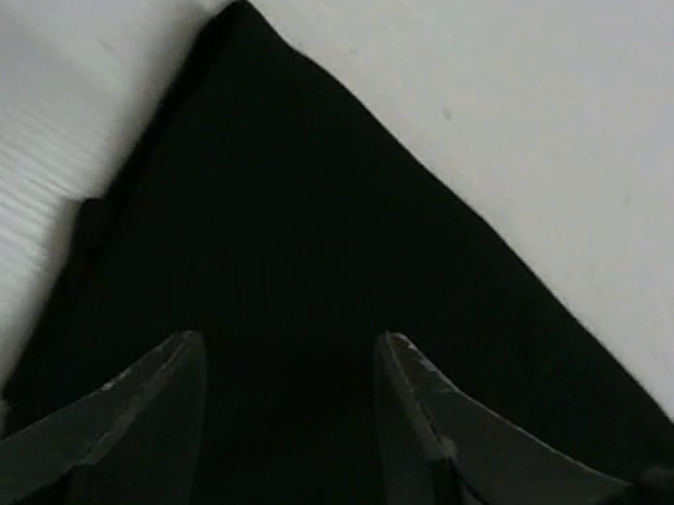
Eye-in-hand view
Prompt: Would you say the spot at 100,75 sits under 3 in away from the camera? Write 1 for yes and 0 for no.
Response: 0

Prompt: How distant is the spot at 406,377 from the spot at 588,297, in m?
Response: Approx. 0.272 m

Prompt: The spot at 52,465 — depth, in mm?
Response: Approx. 80 mm

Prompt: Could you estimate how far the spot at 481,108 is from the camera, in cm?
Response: Approx. 30.8 cm

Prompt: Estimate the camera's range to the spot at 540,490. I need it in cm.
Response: Approx. 7.0 cm

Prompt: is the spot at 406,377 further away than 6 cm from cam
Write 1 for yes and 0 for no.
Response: 1

